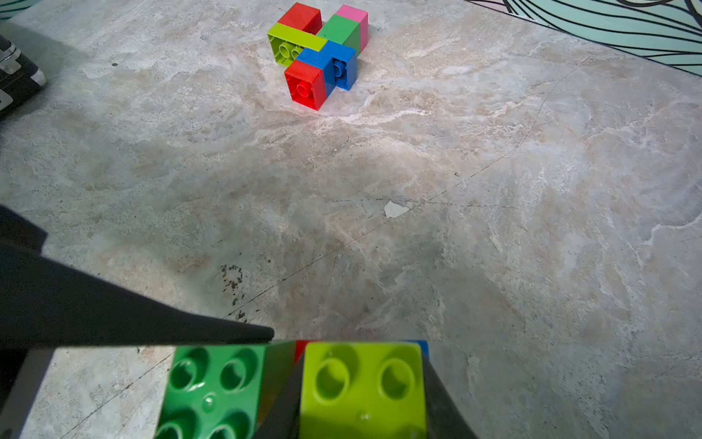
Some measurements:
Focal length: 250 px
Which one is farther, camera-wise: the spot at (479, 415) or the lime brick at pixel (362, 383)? It's the spot at (479, 415).
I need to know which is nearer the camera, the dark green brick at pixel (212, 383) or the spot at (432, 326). Closer: the dark green brick at pixel (212, 383)
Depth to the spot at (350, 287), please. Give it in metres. Somewhere near 0.190 m.
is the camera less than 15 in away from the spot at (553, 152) yes
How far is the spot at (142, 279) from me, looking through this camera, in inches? I'd estimate 7.6 in.
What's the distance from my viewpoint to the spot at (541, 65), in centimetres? About 28.9 cm from the camera.
